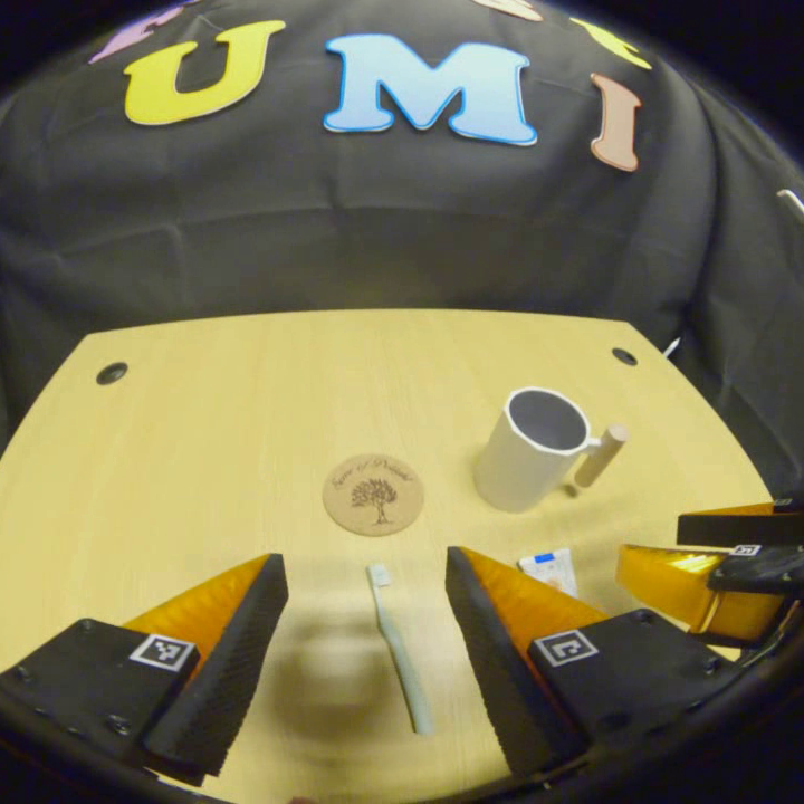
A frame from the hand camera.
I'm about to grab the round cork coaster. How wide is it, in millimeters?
Maybe 95 millimeters.
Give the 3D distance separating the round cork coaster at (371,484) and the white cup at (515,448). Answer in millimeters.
It comes to 143 millimeters.
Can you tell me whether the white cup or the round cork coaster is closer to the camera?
It's the white cup.
